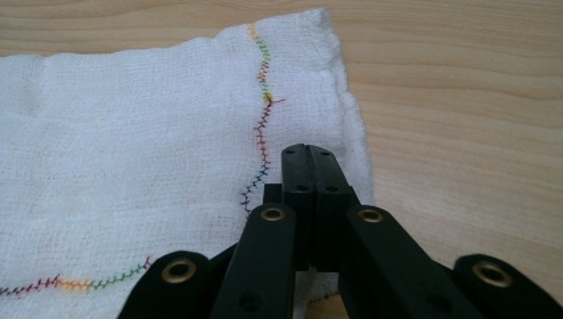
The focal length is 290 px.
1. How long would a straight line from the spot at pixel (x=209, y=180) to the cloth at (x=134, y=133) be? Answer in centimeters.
5.5 cm
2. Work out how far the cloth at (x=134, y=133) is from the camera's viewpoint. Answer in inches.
Depth: 5.4 in.
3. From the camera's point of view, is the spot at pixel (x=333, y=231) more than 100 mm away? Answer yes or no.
No
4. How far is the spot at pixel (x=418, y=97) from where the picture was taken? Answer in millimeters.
I'd say 142 mm.
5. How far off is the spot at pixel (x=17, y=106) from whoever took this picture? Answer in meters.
Maybe 0.144 m.
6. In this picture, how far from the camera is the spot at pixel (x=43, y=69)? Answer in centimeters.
It's roughly 15.3 cm from the lens.
